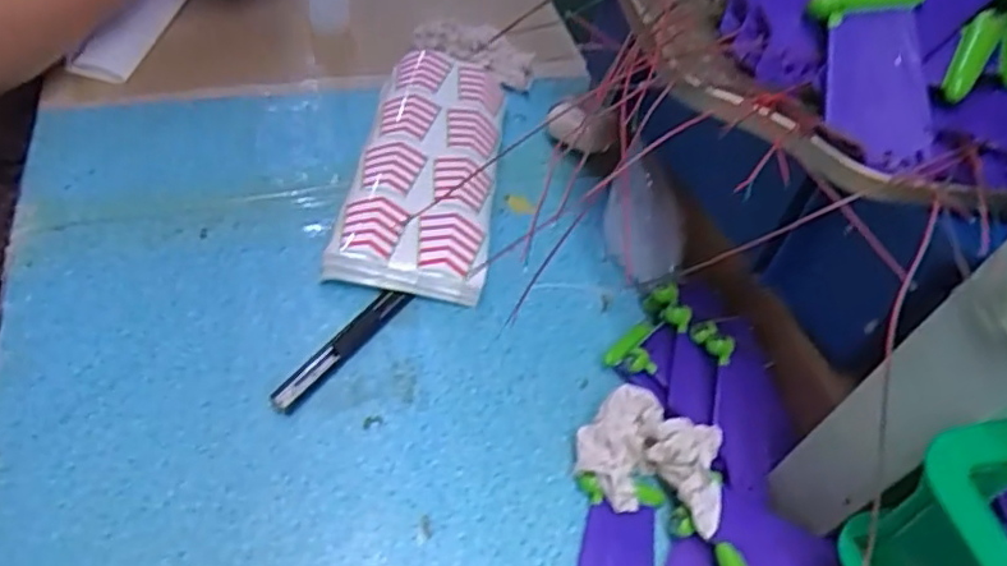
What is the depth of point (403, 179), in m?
0.508
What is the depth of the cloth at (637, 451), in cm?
38.2
